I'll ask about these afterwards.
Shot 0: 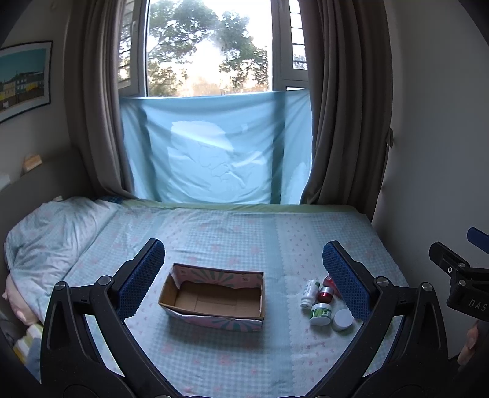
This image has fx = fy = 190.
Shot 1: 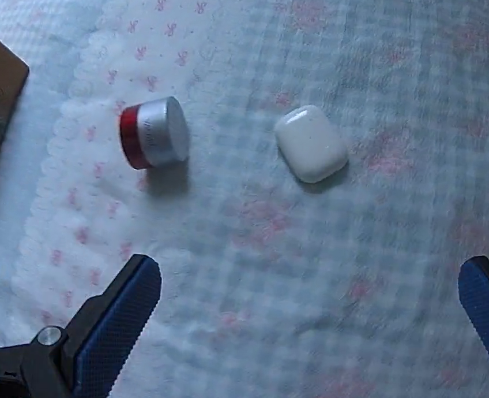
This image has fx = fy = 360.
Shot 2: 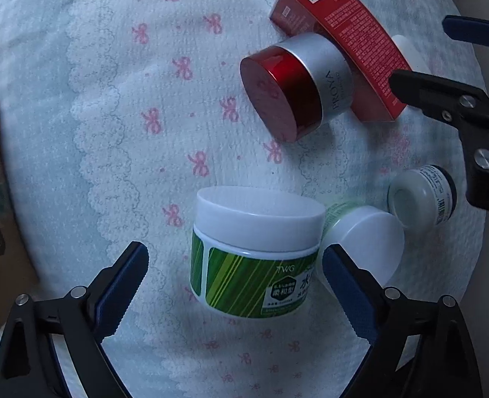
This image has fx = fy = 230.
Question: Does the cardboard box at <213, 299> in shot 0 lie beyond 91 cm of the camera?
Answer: nope

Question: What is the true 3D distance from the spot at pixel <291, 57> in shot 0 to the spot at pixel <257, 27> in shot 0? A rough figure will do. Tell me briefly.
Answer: 29 cm

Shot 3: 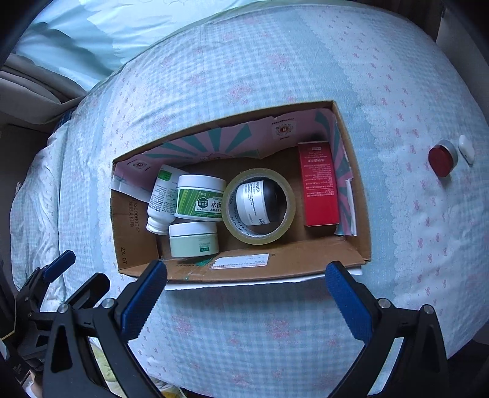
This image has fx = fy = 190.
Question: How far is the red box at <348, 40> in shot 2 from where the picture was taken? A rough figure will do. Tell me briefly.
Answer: Approximately 9 cm.

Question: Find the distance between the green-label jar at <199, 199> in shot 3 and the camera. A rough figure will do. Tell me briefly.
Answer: Maybe 23 cm.

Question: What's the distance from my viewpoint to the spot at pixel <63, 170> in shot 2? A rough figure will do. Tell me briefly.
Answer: 12 cm.

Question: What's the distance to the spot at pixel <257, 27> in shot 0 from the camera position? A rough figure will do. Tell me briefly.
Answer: 83 cm, roughly.

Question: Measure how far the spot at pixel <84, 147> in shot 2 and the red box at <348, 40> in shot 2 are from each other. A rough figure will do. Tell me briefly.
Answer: Looks like 17 cm.

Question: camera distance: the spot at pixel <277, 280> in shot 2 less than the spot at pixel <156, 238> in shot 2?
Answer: yep

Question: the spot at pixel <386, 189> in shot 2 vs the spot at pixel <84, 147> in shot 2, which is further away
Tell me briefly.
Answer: It's the spot at pixel <386, 189> in shot 2.

